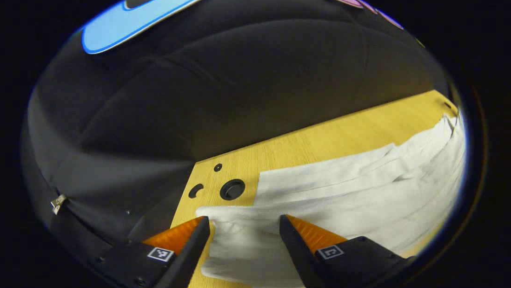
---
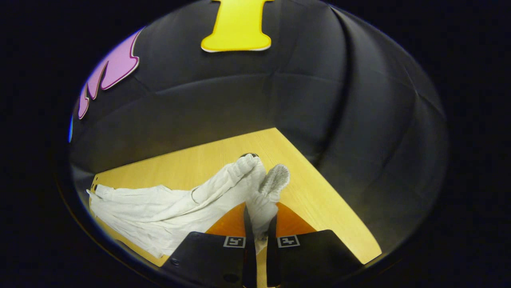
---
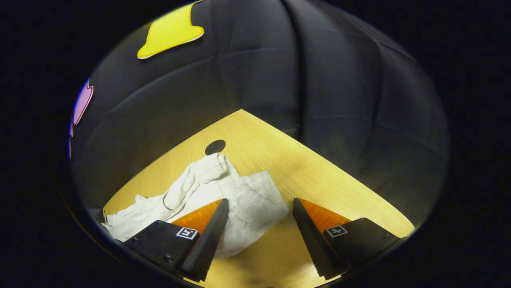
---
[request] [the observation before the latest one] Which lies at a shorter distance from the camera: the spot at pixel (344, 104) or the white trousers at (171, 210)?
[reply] the white trousers at (171, 210)
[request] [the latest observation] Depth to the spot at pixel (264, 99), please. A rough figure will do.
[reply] approx. 38 centimetres
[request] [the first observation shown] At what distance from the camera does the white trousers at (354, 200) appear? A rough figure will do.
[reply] approx. 15 centimetres
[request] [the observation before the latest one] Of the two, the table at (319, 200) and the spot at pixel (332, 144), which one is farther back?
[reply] the spot at pixel (332, 144)
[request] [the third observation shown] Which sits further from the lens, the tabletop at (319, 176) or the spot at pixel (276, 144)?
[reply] the spot at pixel (276, 144)
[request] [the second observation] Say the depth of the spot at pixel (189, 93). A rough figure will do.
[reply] approx. 25 centimetres
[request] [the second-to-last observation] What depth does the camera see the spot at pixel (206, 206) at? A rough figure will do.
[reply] approx. 20 centimetres
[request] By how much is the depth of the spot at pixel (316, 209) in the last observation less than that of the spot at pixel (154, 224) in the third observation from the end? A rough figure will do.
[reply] 25 centimetres
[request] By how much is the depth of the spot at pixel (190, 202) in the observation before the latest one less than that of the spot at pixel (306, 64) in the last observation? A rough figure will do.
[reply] 7 centimetres
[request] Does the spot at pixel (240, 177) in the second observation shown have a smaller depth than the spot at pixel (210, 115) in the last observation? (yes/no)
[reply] yes
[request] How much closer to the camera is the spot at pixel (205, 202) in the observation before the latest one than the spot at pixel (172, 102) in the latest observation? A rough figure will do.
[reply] 4 centimetres
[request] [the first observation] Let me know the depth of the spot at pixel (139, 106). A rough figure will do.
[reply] approx. 21 centimetres
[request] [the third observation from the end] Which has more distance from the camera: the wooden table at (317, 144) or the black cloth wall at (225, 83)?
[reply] the wooden table
